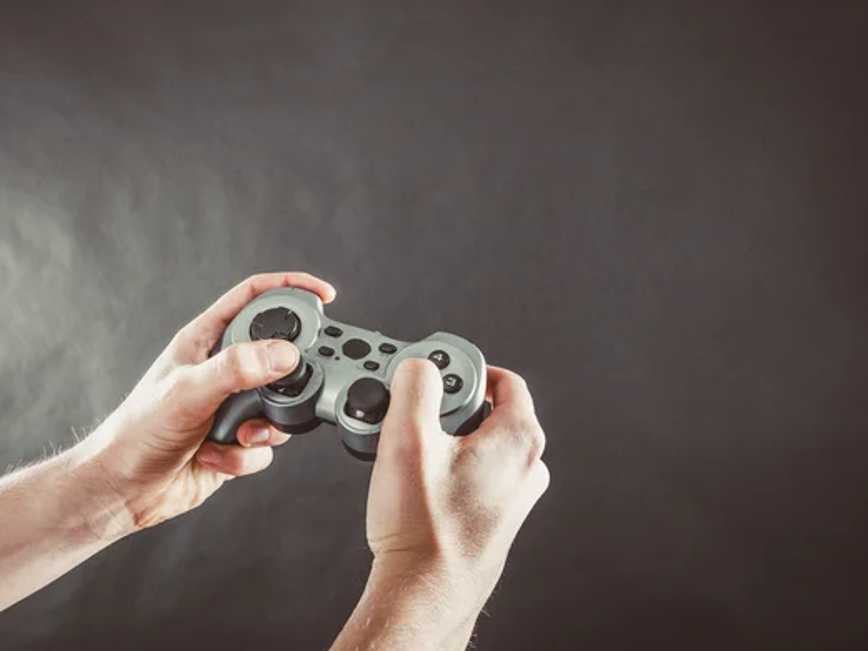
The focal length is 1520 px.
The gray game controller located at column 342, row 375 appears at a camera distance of 819 mm.
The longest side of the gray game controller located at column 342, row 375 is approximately 145 mm.
